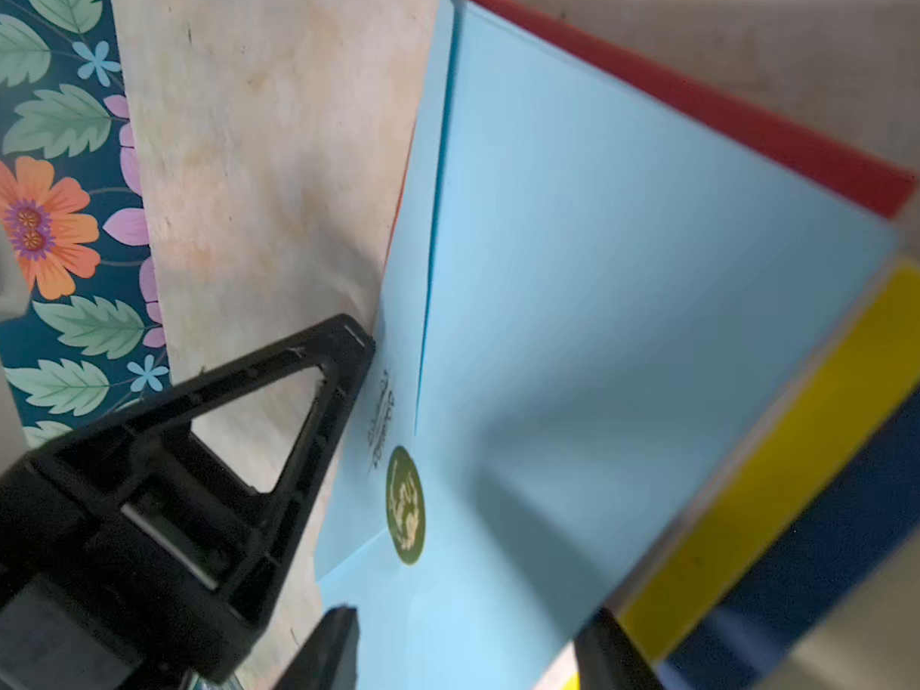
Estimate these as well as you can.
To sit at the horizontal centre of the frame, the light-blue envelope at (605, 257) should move left.
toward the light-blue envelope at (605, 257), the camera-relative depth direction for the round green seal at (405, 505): closer
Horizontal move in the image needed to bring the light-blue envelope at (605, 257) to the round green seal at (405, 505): left.
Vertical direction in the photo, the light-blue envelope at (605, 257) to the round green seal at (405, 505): down.
